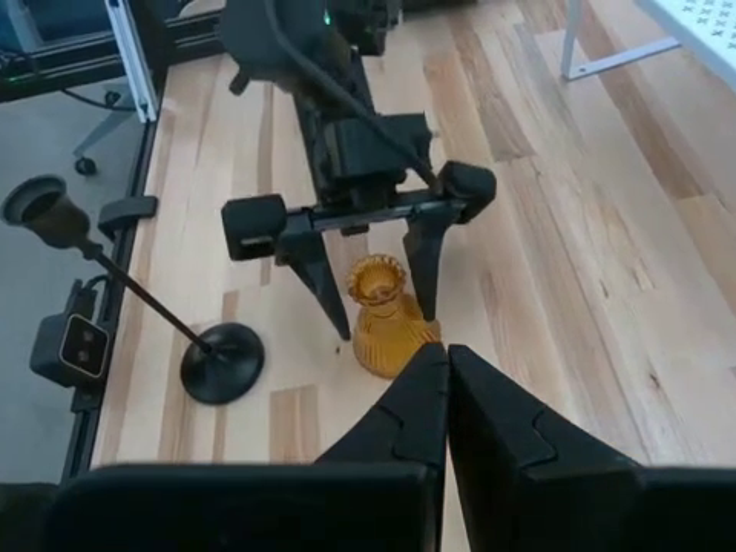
How far from the holder near (384,319) is the spot at pixel (247,115)? [cm] A rough figure will do. Format: JSON
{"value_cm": 35}
Depth to the holder near (384,319), please. [cm] A rough figure will do. Format: JSON
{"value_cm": 35}
Please verify whether the lens is less than 37 centimeters from the spot at pixel (247,115). Format: JSON
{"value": false}
Give me the depth of the spot at pixel (114,407). [cm] A rough figure will do. Format: JSON
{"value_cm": 41}
Distance of the spot at pixel (561,201) from camera < 20 centimeters? Format: JSON
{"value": false}
Farther one, the spot at pixel (32,321) or the spot at pixel (347,446)? Format: JSON
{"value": "spot at pixel (32,321)"}
Is the spot at pixel (80,82) more in the foreground than the spot at pixel (358,105)? Format: JSON
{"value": false}
